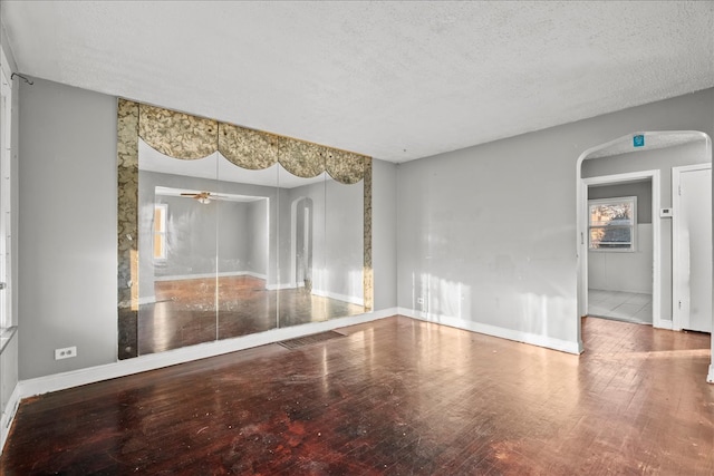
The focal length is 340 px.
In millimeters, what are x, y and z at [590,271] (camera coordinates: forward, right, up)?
(8281, 5698, -816)

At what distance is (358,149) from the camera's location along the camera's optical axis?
5113 mm

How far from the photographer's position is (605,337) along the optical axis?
4469mm

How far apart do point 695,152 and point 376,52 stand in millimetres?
4980

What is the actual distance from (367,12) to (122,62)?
195 cm

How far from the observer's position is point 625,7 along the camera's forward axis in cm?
200

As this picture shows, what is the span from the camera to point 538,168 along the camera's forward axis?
4184 millimetres

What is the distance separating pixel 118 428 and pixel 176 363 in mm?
1220

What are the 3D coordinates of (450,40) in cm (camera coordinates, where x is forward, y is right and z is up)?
(231, 63, 135)

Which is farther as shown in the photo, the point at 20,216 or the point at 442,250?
the point at 442,250

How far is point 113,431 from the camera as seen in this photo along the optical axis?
7.54 feet

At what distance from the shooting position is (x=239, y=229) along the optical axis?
408 centimetres

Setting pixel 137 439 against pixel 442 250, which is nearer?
pixel 137 439

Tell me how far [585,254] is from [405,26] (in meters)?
5.37

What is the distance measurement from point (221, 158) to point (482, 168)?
3.41 meters

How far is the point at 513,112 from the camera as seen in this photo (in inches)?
141

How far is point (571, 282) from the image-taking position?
3.91 meters

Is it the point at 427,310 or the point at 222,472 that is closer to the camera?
the point at 222,472

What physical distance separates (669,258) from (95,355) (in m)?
7.08

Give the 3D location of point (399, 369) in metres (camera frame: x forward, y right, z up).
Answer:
(3.42, 0.43, -1.32)

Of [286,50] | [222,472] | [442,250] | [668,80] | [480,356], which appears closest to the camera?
[222,472]

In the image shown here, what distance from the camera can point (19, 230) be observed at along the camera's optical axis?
2762mm

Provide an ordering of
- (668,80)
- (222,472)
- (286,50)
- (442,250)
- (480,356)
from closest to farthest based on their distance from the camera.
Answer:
1. (222,472)
2. (286,50)
3. (668,80)
4. (480,356)
5. (442,250)
